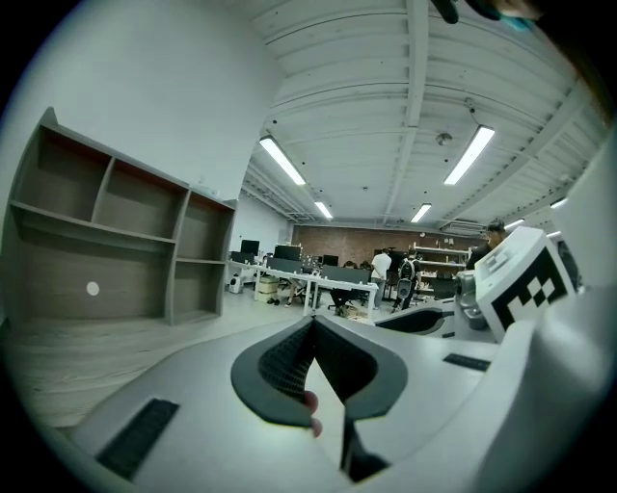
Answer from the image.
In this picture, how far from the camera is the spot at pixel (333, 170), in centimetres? 278.0 centimetres.
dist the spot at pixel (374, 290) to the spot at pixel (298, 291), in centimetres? 169.1 centimetres.
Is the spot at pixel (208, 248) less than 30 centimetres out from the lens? No.
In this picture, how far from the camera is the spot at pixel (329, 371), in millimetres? 77 millimetres.
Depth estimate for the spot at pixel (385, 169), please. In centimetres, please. 241.7 centimetres.
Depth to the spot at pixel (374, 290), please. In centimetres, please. 221.9 centimetres.
